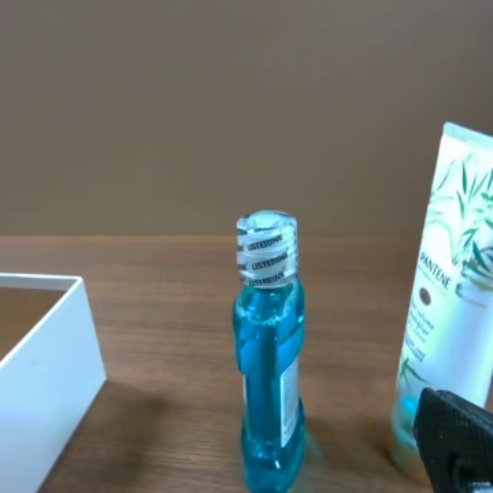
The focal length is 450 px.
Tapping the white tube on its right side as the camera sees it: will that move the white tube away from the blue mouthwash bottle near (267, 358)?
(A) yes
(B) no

B

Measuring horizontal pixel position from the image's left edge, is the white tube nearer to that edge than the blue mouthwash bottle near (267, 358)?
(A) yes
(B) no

B

